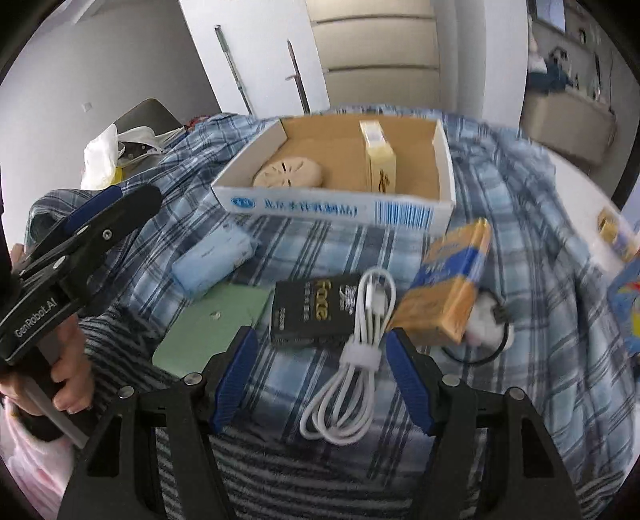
Who's closer to the camera, the surface at (315, 173) or the surface at (430, 370)? Reply in plain English.
Answer:
Looks like the surface at (430, 370).
Depth of the surface at (317, 334) from the viewer, in metres? Reply in plain English.
Answer:
0.15 meters or so.
Please report the distance between the lens and the surface at (528, 302). In metres, please. Reply in plain English.
Answer:
Roughly 0.14 meters from the viewpoint.
Looking at this photo, would you say the surface at (457, 297) is nearer to the camera than the surface at (407, 64)?
Answer:
Yes
Say the depth of the surface at (513, 221). In metres, please. Reply in plain English.
Answer:
About 0.19 meters from the camera.
